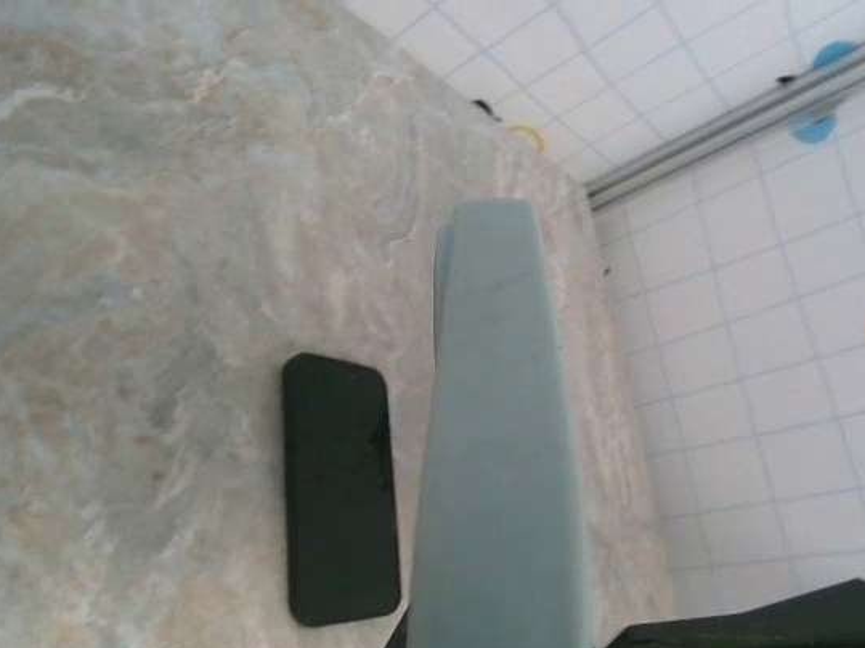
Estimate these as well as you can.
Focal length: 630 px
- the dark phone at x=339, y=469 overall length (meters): 0.15
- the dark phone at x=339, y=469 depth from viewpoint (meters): 0.36
